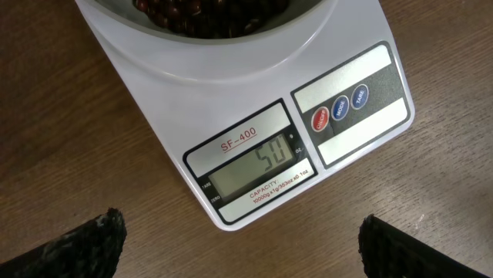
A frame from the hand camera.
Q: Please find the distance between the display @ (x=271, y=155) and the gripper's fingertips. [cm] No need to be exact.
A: 7 cm
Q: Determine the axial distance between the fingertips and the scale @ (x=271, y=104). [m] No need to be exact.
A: 0.07 m
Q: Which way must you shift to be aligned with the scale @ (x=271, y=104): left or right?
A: right
